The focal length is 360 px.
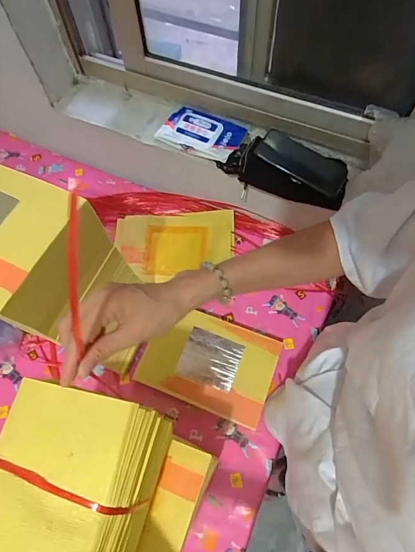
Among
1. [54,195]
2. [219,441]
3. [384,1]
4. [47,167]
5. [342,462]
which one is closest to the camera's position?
[342,462]

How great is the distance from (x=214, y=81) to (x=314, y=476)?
654 mm

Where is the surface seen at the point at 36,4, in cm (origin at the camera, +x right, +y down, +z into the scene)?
(-32.6, -52.0, 67.6)

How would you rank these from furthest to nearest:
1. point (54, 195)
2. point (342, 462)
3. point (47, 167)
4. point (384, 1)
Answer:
point (47, 167) → point (384, 1) → point (54, 195) → point (342, 462)

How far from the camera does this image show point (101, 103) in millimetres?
786

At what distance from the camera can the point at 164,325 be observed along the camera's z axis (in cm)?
34.1

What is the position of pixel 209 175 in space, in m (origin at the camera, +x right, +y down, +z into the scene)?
(0.005, -0.205, 0.717)

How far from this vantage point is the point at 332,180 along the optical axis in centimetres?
76.1

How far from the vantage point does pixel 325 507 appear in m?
0.410

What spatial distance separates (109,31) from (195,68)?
0.371 m

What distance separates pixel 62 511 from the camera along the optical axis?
0.943 ft

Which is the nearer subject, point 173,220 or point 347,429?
point 347,429

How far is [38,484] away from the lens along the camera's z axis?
0.978ft

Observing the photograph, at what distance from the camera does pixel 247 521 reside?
0.552 metres

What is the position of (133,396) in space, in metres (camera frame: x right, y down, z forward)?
(-0.132, 0.217, 0.642)

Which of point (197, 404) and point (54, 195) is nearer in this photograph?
point (54, 195)

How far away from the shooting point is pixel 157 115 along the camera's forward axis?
0.771 metres

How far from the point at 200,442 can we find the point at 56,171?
0.701m

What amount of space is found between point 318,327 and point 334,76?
2.200ft

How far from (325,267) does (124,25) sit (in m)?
0.612

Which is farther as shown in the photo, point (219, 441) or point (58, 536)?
point (219, 441)

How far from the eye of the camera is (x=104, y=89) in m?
0.788

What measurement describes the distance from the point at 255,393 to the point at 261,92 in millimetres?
529
